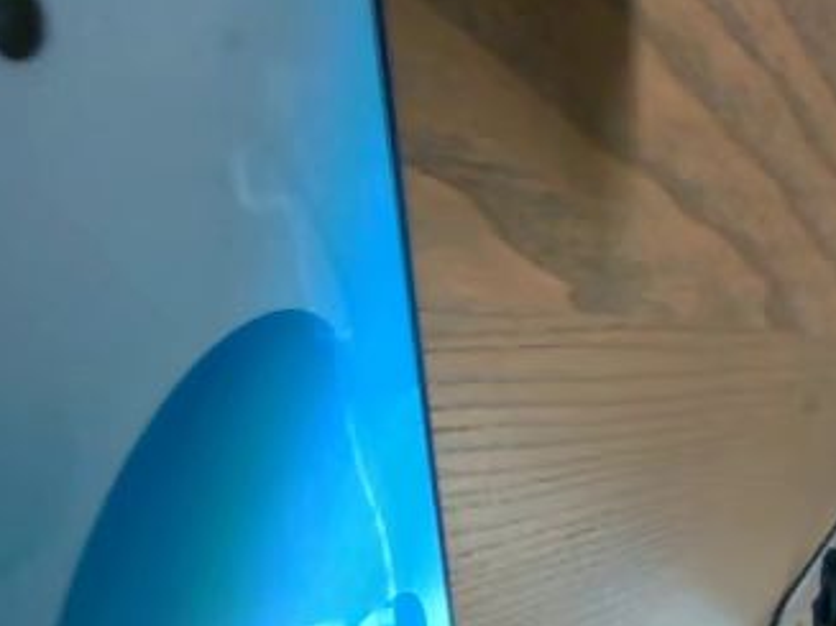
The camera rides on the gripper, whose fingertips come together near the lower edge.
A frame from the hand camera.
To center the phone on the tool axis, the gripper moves 0.034 metres to the left and 0.028 metres up.
